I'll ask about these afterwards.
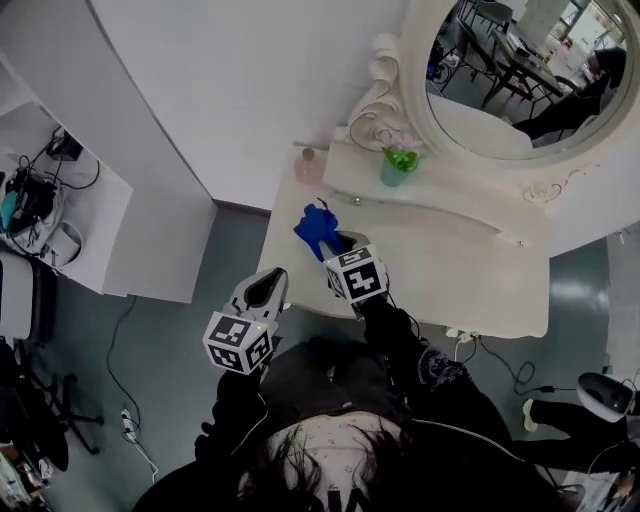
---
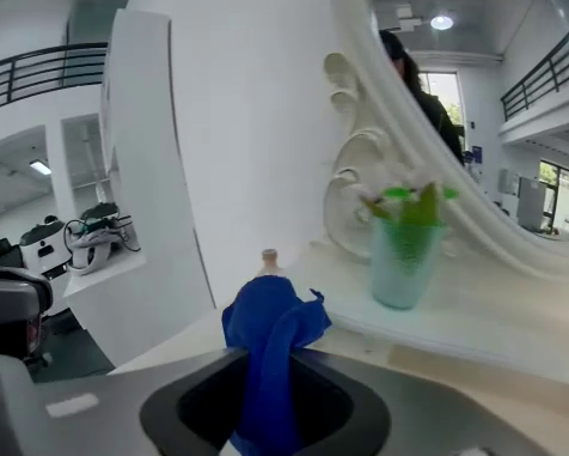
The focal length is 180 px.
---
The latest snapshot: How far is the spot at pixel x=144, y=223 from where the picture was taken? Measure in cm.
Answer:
59.3 centimetres
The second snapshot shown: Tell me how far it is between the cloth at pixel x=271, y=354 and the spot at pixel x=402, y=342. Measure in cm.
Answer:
14.7 centimetres
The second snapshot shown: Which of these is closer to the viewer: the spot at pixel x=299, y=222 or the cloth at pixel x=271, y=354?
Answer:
the cloth at pixel x=271, y=354
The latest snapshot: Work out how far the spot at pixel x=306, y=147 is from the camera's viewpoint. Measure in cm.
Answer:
34.8 centimetres
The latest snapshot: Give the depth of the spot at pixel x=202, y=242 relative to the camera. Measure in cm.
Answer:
75.7 centimetres
